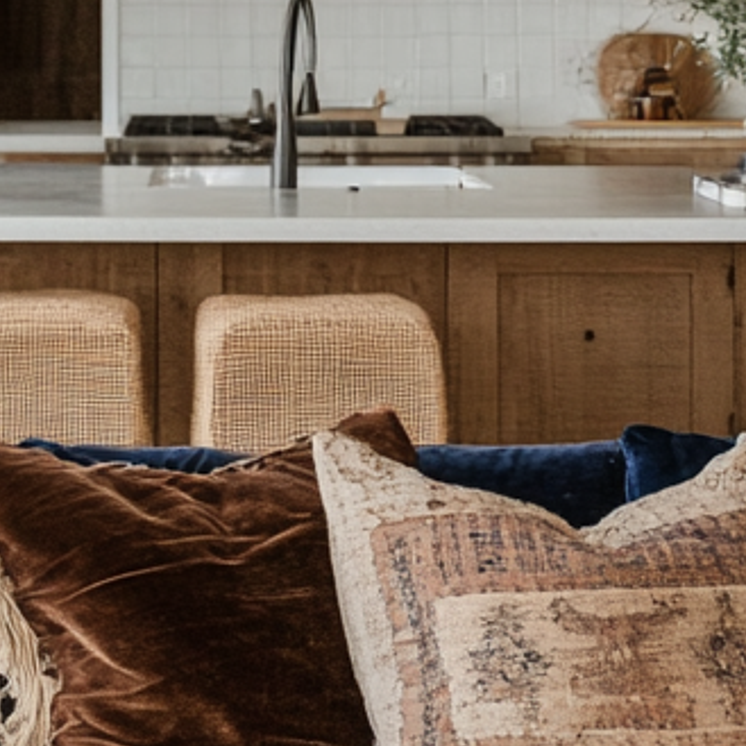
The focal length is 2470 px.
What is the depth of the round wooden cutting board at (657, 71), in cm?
738.7
